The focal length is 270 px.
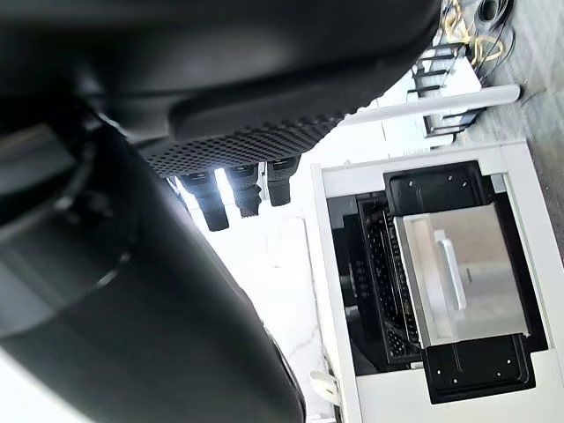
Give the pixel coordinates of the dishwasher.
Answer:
(440, 274)

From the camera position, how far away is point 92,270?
4.5cm

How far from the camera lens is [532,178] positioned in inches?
26.58

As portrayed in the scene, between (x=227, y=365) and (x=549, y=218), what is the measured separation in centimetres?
89.7

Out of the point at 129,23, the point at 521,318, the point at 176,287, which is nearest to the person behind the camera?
the point at 129,23

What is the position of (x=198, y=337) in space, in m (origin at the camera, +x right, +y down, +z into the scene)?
(-0.018, 0.026, 0.059)

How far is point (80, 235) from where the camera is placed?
1.71 inches

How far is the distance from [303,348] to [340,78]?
0.972 m

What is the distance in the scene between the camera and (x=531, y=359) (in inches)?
24.05

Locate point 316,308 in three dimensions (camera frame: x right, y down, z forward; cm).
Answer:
(12.4, 30.6, 92.5)

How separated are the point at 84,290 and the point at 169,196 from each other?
23mm

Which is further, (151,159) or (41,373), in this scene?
(151,159)

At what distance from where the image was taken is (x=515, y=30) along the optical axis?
30.52 inches

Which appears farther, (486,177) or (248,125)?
(486,177)

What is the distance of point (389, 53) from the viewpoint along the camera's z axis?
0.173 feet

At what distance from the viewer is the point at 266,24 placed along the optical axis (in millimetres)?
41

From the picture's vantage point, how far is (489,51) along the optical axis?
86.6 centimetres

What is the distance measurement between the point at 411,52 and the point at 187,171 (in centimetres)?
6.5
